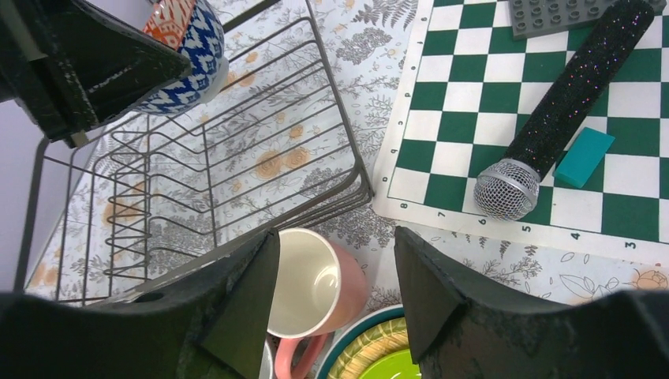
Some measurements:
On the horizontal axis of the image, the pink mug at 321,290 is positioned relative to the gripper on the left.
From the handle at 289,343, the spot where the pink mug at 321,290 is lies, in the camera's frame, 0.8 inches right, 0.5 inches up and 3.8 inches forward.
